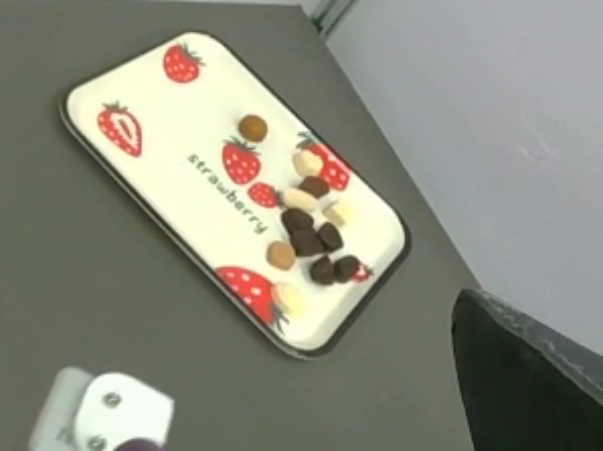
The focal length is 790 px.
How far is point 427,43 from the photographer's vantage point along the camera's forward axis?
1015 mm

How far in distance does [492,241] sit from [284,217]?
30.5 centimetres

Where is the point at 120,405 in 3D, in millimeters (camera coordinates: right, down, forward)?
(-63, 63, 272)

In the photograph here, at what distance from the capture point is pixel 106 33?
0.840 meters

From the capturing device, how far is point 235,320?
28.24 inches

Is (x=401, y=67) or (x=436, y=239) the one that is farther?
(x=401, y=67)

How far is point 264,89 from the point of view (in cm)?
91.7

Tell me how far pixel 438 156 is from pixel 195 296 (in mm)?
448

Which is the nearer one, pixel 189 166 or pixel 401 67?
pixel 189 166

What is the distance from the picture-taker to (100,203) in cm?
70.8

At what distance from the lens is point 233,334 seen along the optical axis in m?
0.708

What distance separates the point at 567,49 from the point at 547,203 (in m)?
0.173

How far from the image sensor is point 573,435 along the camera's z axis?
0.333ft

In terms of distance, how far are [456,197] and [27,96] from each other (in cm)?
54.8

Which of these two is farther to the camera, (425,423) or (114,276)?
(425,423)

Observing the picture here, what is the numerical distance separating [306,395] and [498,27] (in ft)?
1.634

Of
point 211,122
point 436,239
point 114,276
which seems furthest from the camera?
point 436,239

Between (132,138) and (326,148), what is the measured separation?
24.4 centimetres

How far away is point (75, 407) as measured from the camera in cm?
26.3

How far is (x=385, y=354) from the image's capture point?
795 mm

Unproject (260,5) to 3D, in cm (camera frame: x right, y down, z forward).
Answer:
(-5.5, -28.9, 103.0)

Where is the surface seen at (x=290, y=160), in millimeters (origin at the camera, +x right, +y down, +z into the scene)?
(-14, -72, 879)

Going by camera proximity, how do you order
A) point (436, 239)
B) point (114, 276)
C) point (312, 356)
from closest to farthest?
point (114, 276) → point (312, 356) → point (436, 239)
